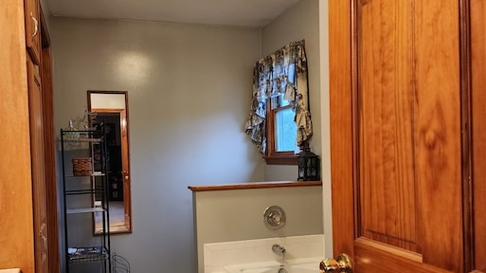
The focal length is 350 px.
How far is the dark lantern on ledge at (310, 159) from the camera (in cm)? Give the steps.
Endpoints: (307, 141), (307, 181)
Real size ≈ 31.6 cm
Size in pixels = 181 − 141 = 40 px
Distance from the camera = focal length × real size ÷ size in pixels = 350 × 31.6 ÷ 40 = 276.5 cm
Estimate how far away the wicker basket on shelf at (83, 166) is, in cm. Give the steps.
Endpoints: (72, 166), (92, 166)
Real size ≈ 16.9 cm
Size in pixels = 92 − 72 = 20 px
Distance from the camera = focal length × real size ÷ size in pixels = 350 × 16.9 ÷ 20 = 295.7 cm
